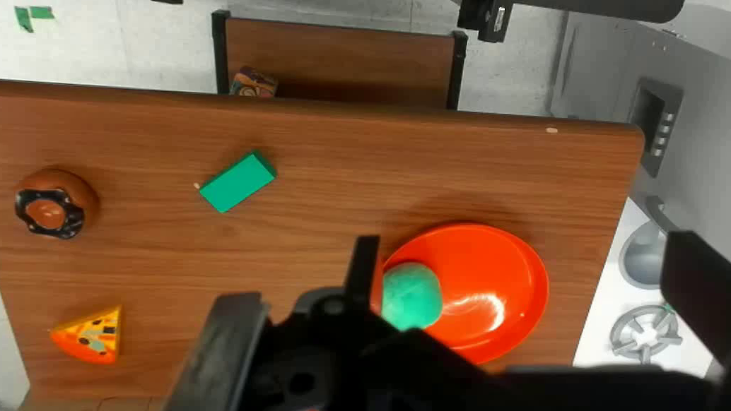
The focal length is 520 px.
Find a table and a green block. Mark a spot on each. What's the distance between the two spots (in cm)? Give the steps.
Table: at (361, 169), depth ~ 46.4 cm
Green block: at (237, 181), depth ~ 44.1 cm
Difference in the image plane ~ 10.3 cm
Depth difference = 46.4 - 44.1 = 2.3 cm
Straight-line distance = sqrt(difference in the image plane**2 + depth difference**2) = sqrt(10.3**2 + 2.3**2) = 10.6 cm
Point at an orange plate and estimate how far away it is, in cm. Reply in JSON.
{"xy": [514, 275], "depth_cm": 53.3}
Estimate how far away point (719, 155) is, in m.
0.61
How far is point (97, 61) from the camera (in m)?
1.17
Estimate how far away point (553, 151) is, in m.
0.47
